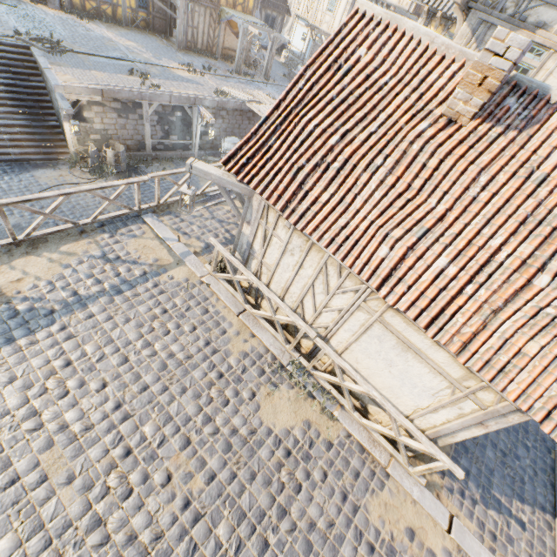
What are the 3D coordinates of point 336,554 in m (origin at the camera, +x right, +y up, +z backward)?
(0.96, -4.57, -4.60)

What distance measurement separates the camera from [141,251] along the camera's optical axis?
740 cm

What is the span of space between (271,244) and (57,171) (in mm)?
13113

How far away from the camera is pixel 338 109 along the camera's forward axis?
5406mm

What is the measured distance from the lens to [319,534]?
470 cm

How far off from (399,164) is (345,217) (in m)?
1.33

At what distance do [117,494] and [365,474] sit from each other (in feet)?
14.5

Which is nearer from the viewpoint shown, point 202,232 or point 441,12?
point 202,232

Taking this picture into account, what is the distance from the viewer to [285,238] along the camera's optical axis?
5699 mm

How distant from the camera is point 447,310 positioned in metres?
4.40

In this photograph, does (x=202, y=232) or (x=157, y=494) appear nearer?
(x=157, y=494)

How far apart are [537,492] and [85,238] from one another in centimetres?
1248

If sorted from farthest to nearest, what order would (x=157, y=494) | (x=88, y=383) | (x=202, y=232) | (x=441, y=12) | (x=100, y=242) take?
(x=441, y=12) > (x=202, y=232) > (x=100, y=242) > (x=88, y=383) > (x=157, y=494)

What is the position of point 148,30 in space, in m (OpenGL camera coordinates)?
(-9.73, 18.58, -20.83)

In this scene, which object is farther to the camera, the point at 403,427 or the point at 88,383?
the point at 403,427

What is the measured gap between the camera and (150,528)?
412 cm

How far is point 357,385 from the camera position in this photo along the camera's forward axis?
19.0 feet

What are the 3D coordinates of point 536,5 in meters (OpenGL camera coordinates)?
(7.13, 7.54, -7.69)

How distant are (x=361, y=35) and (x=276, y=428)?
26.5 ft

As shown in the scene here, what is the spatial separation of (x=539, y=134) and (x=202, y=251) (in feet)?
24.7

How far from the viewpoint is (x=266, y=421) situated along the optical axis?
5.61 metres

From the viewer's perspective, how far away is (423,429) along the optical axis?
17.9ft

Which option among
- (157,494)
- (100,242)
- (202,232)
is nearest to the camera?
(157,494)
